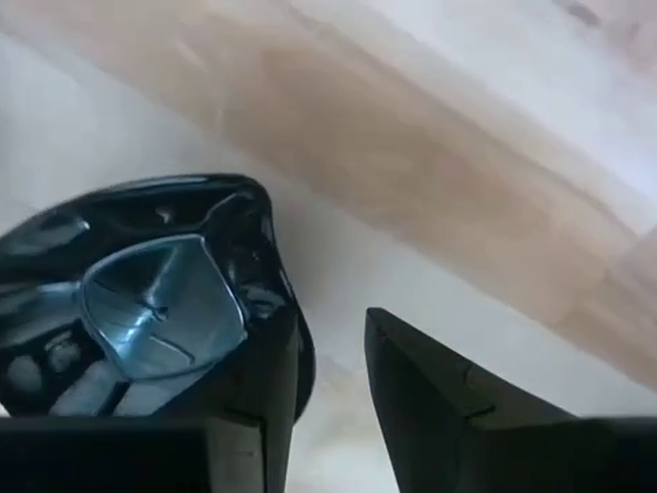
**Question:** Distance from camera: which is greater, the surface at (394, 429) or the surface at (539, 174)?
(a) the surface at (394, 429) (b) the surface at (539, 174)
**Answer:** b

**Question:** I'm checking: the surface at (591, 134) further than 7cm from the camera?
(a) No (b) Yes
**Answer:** b

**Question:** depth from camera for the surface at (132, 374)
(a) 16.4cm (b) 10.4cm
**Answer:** b

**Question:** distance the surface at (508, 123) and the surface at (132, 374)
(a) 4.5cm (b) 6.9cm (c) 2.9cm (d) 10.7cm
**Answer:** d

